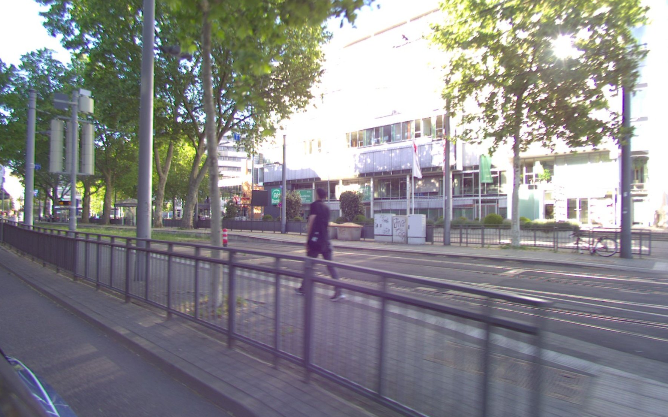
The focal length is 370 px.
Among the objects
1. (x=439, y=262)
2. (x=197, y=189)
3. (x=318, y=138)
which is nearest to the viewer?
(x=439, y=262)

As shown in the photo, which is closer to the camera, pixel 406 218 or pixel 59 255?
pixel 59 255

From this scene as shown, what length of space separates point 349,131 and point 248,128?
2229 centimetres

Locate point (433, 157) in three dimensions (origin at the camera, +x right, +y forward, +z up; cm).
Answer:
(1144, 4262, 570)

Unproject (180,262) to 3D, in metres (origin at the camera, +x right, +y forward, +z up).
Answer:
(-4.22, 10.35, -1.43)

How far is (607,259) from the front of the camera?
12503mm

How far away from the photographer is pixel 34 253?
33.1 ft

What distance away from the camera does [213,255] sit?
13711mm

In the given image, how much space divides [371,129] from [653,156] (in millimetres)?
29062

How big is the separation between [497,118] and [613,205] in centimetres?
2534

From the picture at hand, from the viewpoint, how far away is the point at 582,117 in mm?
12805

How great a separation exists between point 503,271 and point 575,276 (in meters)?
1.64

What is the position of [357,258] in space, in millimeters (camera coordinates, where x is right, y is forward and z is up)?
(817, 12888, -1671)

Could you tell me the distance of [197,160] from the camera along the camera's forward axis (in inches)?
1194

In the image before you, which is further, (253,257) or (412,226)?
(412,226)

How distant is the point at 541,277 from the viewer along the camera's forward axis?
913 cm

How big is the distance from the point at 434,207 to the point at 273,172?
2881cm

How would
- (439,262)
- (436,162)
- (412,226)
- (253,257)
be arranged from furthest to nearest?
(436,162) → (412,226) → (253,257) → (439,262)

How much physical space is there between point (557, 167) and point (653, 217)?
954 centimetres

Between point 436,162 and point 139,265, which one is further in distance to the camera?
point 436,162

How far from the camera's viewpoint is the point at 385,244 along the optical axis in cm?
1887

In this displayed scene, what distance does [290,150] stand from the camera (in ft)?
198

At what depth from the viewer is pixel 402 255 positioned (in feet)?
45.5
